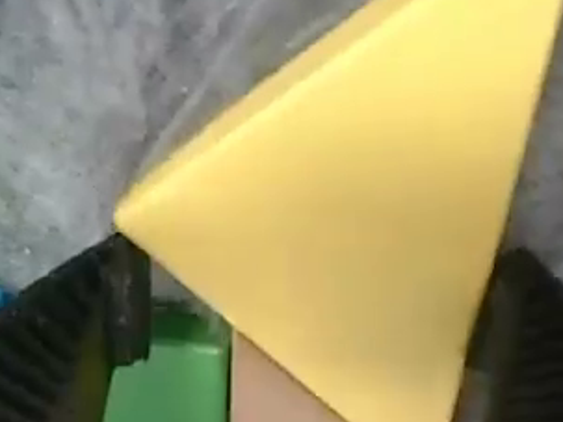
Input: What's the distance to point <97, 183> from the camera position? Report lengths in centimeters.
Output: 11.9
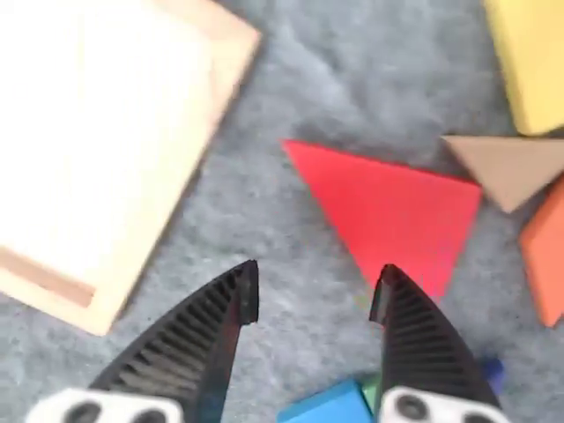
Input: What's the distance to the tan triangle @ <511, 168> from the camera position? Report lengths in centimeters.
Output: 13.0
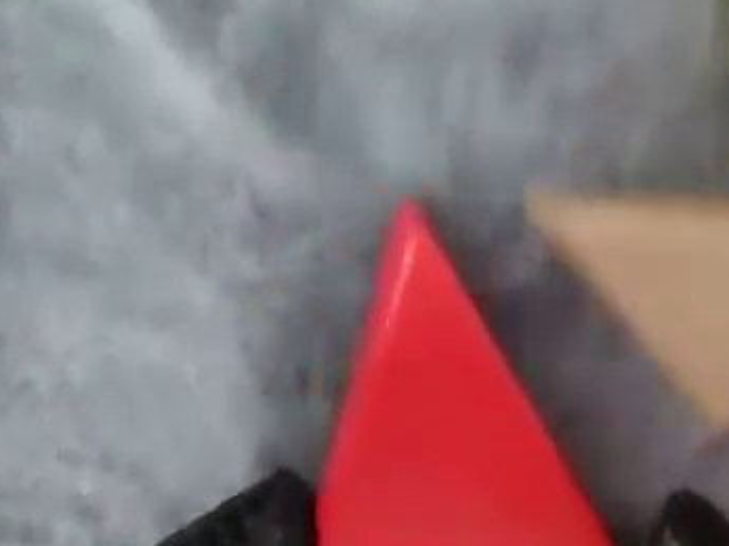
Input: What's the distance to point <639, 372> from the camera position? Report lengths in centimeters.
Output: 10.9
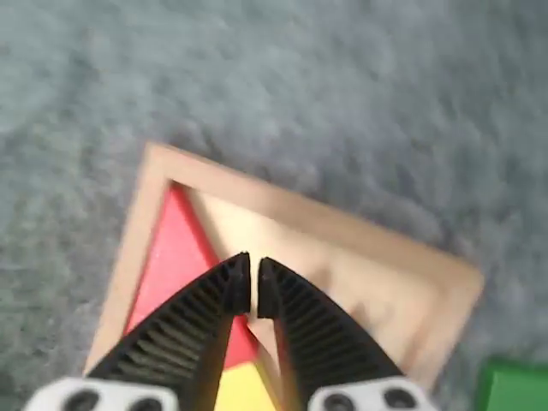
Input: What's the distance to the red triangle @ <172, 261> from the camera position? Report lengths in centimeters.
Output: 13.9
